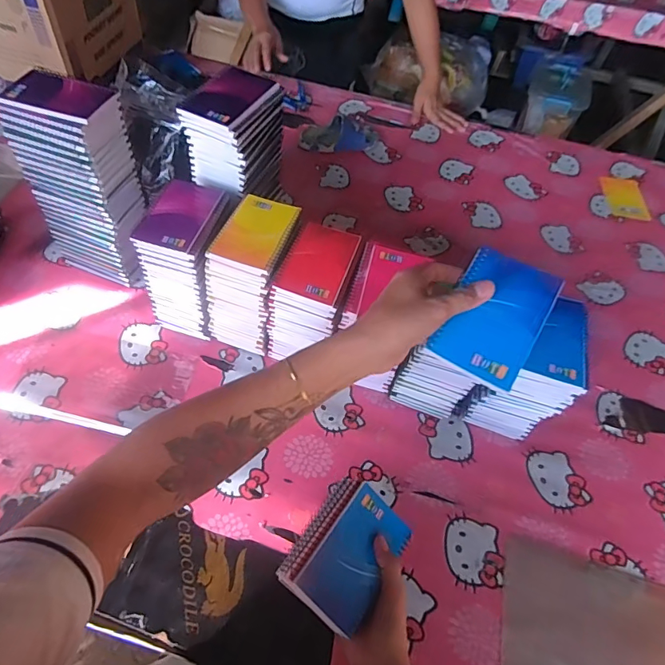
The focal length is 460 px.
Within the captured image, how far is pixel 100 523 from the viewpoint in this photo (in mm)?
289

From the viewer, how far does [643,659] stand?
22.24 inches

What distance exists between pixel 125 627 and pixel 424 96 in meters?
1.226

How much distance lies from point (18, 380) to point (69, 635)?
524mm

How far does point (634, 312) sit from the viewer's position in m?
0.899

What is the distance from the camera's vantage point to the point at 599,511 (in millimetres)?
654

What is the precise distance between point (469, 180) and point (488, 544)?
30.38 inches

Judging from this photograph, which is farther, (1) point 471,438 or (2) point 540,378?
(1) point 471,438

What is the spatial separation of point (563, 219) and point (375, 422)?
26.03 inches

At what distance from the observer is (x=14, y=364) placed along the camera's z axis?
650 millimetres

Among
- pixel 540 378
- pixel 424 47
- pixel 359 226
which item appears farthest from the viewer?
pixel 424 47

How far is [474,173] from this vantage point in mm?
1091

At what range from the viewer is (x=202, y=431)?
340 mm

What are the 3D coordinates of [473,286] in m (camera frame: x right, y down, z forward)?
(0.118, -0.037, 0.418)

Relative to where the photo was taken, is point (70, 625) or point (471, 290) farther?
point (471, 290)

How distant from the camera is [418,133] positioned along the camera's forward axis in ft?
3.834

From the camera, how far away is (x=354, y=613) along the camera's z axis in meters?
0.452

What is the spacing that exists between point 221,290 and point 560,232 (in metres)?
0.735

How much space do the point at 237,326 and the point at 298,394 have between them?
33.5cm

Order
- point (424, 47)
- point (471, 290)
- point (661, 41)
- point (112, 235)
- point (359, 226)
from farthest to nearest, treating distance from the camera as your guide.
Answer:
point (661, 41)
point (424, 47)
point (359, 226)
point (112, 235)
point (471, 290)

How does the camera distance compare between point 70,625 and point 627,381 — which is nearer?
point 70,625

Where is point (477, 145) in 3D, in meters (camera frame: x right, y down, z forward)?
(0.333, -0.437, 1.161)

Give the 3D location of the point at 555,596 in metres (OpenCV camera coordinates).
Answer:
(0.276, 0.336, 0.595)
